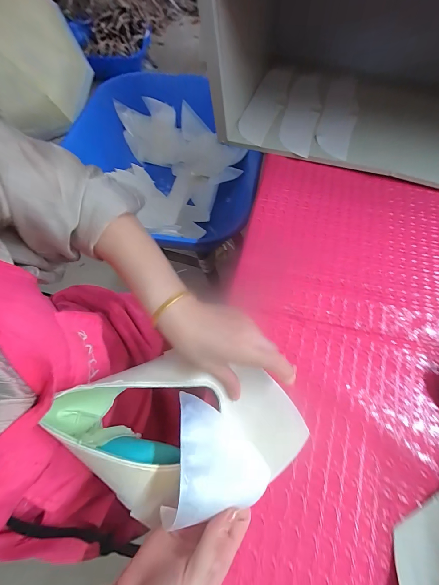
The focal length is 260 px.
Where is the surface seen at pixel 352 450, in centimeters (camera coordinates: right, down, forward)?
(14.1, 16.5, 25.2)

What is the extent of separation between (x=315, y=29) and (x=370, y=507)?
62.4 cm

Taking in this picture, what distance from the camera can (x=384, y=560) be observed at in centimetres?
21.5

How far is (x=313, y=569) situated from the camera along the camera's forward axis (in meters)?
0.222

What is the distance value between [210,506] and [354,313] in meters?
0.251

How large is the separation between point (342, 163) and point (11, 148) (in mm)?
430

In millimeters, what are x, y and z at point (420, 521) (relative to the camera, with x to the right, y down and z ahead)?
(191, 216, 220)

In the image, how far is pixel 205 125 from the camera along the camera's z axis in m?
0.889

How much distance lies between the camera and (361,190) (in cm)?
38.9

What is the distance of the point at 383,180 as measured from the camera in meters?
0.390

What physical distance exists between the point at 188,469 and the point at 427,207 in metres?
0.474

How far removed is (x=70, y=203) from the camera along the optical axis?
0.278 metres

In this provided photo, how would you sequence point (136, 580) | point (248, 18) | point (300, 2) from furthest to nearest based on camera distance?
point (248, 18), point (300, 2), point (136, 580)

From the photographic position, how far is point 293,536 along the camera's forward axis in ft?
0.765

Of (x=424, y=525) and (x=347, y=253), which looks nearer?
(x=424, y=525)

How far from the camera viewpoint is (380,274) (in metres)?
0.329

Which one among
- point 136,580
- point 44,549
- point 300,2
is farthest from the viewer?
point 44,549

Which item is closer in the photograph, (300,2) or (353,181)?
(300,2)

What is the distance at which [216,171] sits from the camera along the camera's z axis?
0.841 m

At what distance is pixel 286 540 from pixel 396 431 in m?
0.151

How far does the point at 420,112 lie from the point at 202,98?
25.39 inches

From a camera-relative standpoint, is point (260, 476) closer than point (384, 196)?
Yes

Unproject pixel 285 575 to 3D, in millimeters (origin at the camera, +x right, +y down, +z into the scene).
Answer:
(61, 253, 224)
